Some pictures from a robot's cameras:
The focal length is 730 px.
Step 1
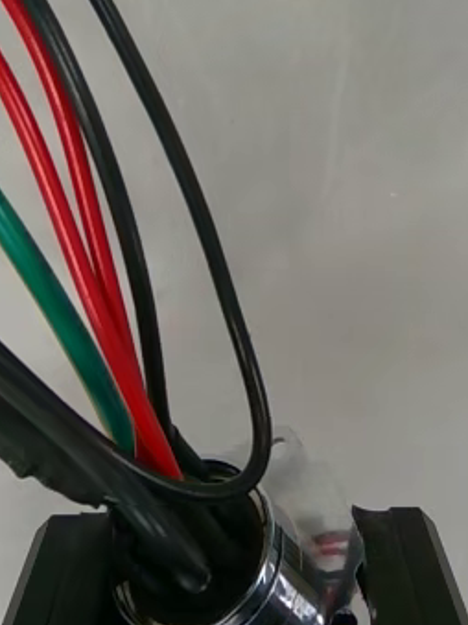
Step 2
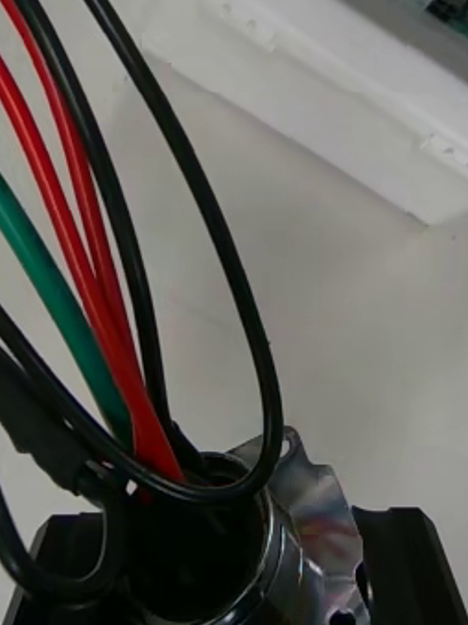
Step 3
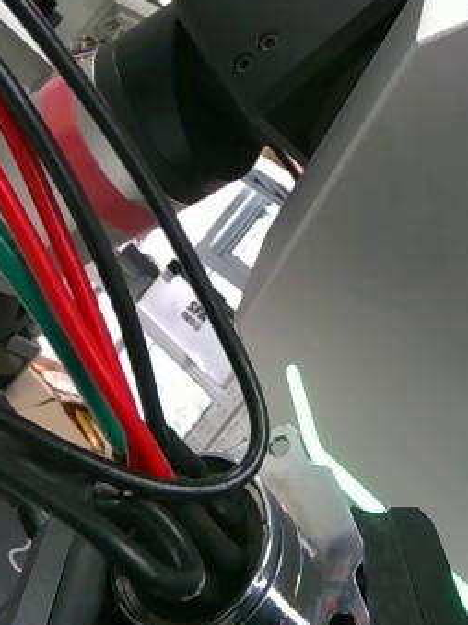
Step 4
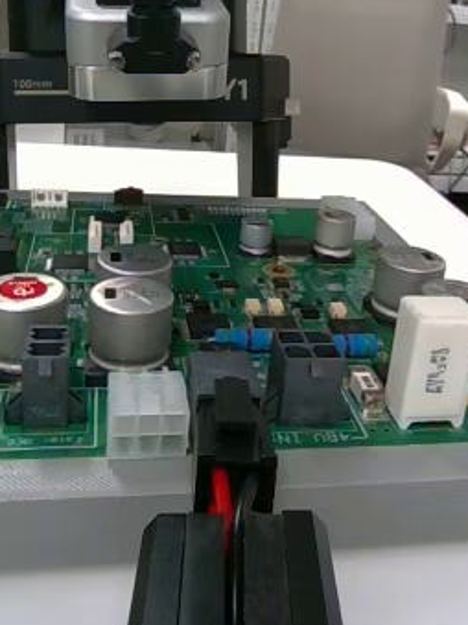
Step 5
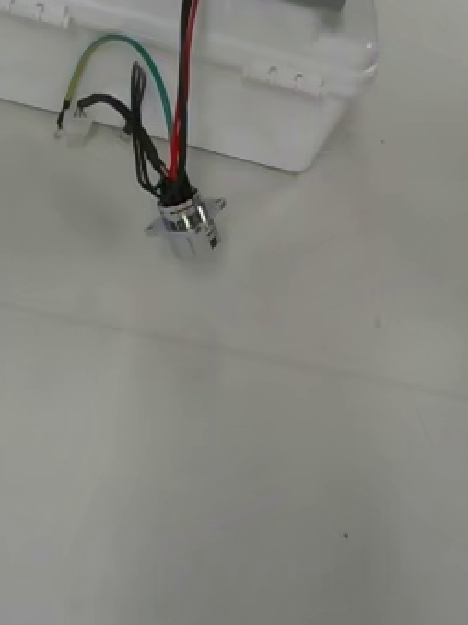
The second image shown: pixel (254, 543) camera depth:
0.10 m
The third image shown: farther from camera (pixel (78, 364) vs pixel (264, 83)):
Pixel (264, 83)
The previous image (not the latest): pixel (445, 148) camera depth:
1.69 m
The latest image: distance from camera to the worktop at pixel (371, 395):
0.42 m
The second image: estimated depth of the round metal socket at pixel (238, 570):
0.10 m
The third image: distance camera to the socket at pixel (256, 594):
0.09 m
